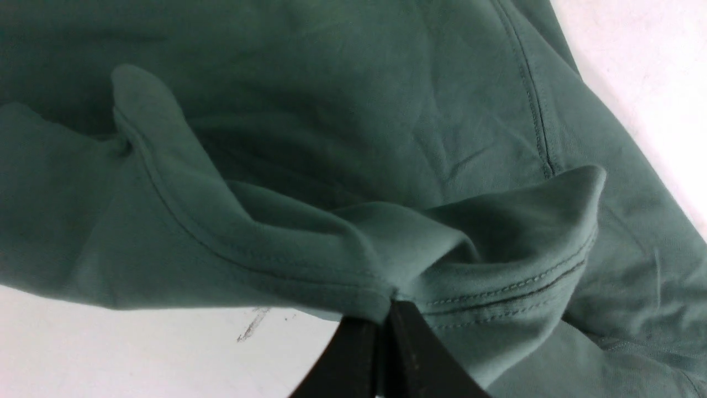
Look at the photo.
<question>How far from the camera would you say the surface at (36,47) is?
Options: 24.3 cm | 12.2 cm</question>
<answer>24.3 cm</answer>
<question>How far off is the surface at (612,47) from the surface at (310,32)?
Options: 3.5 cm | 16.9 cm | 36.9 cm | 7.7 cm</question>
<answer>16.9 cm</answer>
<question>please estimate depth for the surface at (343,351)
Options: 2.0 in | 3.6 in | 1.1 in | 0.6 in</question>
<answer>3.6 in</answer>
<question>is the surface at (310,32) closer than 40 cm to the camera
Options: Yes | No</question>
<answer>Yes</answer>
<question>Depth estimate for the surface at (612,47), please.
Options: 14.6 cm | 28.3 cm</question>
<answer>28.3 cm</answer>
